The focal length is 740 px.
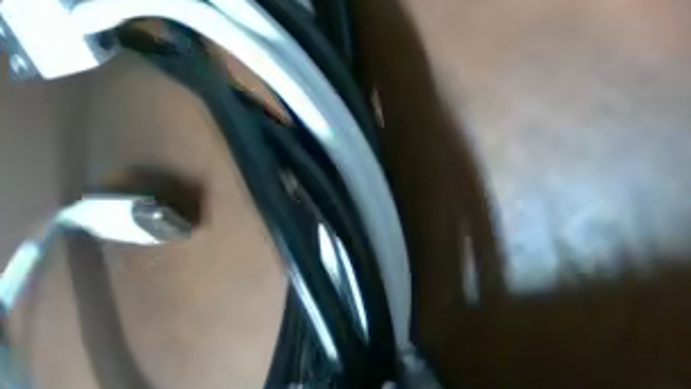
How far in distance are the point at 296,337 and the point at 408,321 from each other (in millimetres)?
15

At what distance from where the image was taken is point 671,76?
0.239 feet

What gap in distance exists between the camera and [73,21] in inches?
4.09

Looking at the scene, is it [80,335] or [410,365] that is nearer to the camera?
[410,365]

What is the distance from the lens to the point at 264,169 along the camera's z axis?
0.298ft

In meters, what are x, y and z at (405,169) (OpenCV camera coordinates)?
(0.008, -0.003, 0.094)

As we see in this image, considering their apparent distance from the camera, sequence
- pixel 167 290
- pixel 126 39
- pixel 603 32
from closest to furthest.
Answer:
pixel 603 32
pixel 126 39
pixel 167 290

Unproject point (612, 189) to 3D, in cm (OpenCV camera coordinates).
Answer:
(2.9, 0.0, 7.8)

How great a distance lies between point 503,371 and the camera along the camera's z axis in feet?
0.290

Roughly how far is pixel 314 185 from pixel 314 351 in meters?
0.020

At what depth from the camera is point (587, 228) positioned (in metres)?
0.080

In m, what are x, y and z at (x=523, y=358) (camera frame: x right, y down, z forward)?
(0.021, 0.019, 0.087)

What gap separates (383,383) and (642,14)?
5.0cm

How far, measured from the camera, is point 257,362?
11.5cm

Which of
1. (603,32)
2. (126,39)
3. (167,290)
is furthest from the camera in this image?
(167,290)

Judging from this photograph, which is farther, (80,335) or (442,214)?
(80,335)

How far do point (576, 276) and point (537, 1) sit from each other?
0.031 metres

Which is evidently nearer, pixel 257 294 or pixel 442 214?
pixel 442 214

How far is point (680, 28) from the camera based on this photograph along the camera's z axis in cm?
7.2

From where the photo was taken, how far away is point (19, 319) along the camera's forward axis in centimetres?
16.3

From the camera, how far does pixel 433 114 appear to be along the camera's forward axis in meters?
0.091

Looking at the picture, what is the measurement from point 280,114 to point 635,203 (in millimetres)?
44
